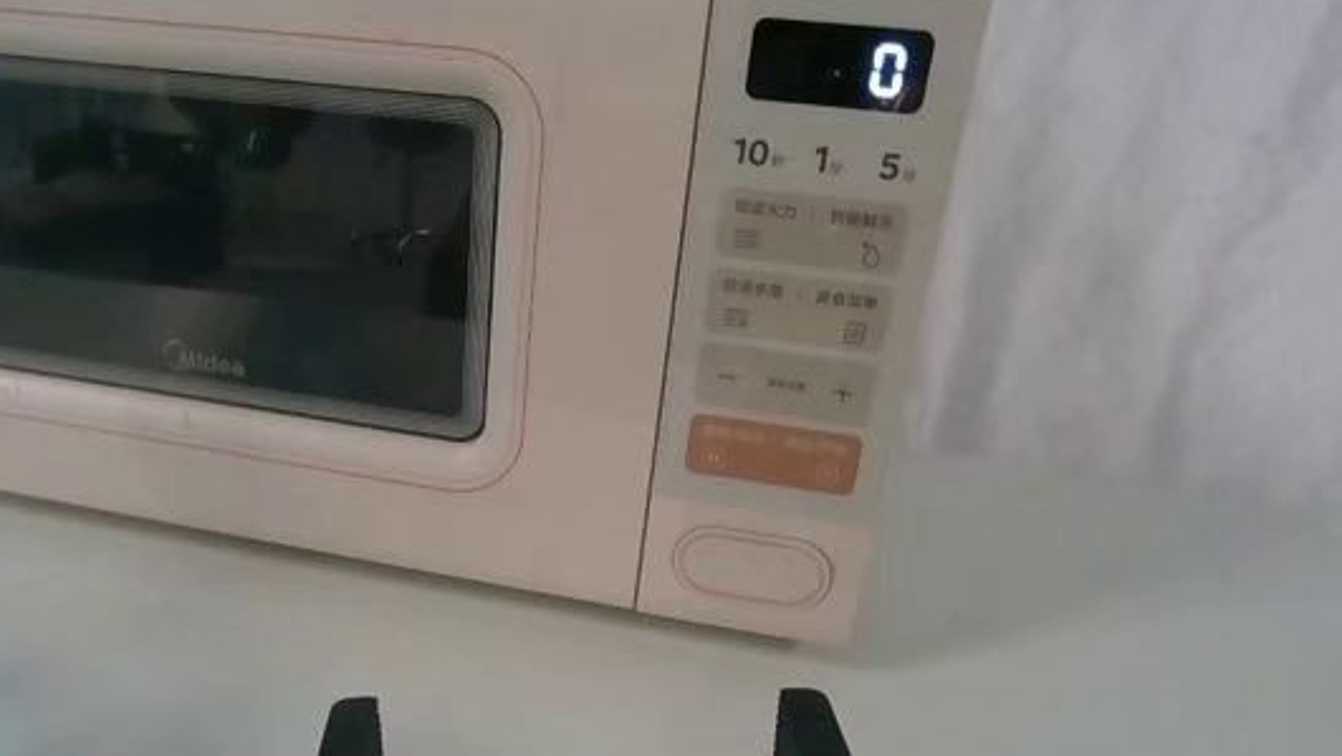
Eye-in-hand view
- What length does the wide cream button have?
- 5.7cm
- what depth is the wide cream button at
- 36.0cm
